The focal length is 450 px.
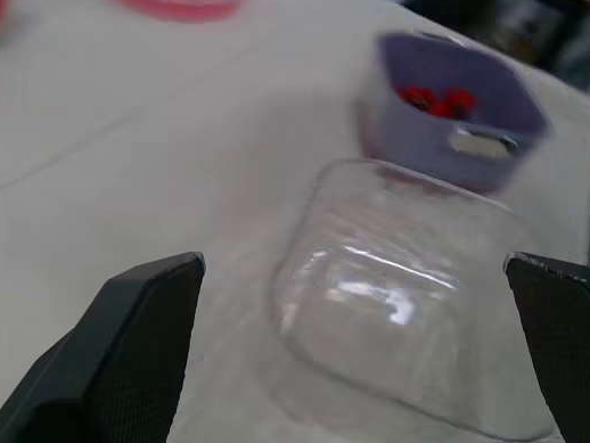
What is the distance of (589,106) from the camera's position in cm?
59.2

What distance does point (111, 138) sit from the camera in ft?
1.144

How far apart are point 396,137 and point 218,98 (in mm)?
168

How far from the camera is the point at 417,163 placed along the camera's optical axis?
14.62 inches

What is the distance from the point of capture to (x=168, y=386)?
7.9 centimetres

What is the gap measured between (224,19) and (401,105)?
279mm

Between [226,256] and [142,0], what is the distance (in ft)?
1.142

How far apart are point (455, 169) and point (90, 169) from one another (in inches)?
11.22

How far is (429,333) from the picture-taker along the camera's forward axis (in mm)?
287

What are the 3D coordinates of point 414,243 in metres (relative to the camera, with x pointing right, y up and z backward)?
(0.092, -0.017, -0.340)

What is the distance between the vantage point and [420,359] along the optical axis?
27.3cm

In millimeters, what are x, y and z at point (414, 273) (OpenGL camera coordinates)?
(86, -38, -319)

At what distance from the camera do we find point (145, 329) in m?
0.070

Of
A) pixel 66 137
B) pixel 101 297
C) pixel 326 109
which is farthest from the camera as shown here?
pixel 326 109

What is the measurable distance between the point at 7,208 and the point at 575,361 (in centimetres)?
31.2

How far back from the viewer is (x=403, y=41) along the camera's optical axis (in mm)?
440

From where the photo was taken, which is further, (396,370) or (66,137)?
(66,137)

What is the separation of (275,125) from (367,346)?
0.219 m

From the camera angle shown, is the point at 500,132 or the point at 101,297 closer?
the point at 101,297

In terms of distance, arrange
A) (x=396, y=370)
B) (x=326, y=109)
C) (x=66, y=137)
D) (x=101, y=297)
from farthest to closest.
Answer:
(x=326, y=109) → (x=66, y=137) → (x=396, y=370) → (x=101, y=297)

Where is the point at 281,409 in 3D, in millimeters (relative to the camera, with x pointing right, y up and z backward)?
(-7, -100, -235)

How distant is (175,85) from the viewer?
412mm
